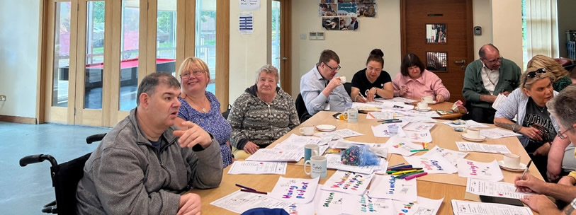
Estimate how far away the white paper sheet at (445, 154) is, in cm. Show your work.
Opposite edges: (422, 155), (467, 153)
Actual size ≈ 23.5 cm
Size in pixels = √((467 − 422)² + (155 − 153)²) = 45 px
Focal length ≈ 370 px
Distance = focal length × actual size ÷ size in pixels = 370 × 23.5 ÷ 45 = 193.2 cm
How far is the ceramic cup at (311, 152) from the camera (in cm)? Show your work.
Opposite edges: (308, 144), (308, 160)
Actual size ≈ 7.8 cm
Size in pixels = 160 − 144 = 16 px
Distance = focal length × actual size ÷ size in pixels = 370 × 7.8 ÷ 16 = 180.4 cm
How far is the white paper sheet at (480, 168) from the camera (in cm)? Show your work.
Opposite edges: (457, 168), (501, 171)
Actual size ≈ 19.7 cm
Size in pixels = √((501 − 457)² + (171 − 168)²) = 44 px
Distance = focal length × actual size ÷ size in pixels = 370 × 19.7 ÷ 44 = 165.7 cm
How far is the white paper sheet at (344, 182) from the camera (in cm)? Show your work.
Opposite edges: (321, 188), (373, 175)
Actual size ≈ 21.7 cm
Size in pixels = √((373 − 321)² + (188 − 175)²) = 54 px
Distance = focal length × actual size ÷ size in pixels = 370 × 21.7 ÷ 54 = 148.7 cm
